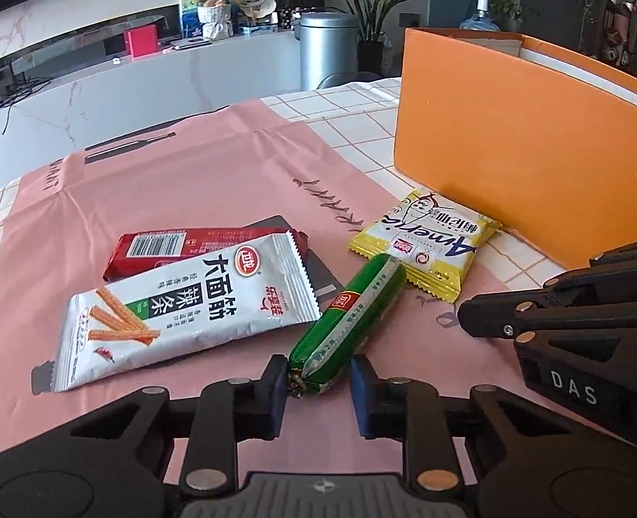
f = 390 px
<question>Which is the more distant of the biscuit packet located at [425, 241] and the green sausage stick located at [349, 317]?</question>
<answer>the biscuit packet</answer>
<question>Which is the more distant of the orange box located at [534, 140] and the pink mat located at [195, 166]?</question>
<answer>the pink mat</answer>
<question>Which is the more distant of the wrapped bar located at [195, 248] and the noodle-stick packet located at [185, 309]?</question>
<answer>the wrapped bar</answer>
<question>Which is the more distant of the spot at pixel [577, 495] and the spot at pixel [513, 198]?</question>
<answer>the spot at pixel [513, 198]</answer>
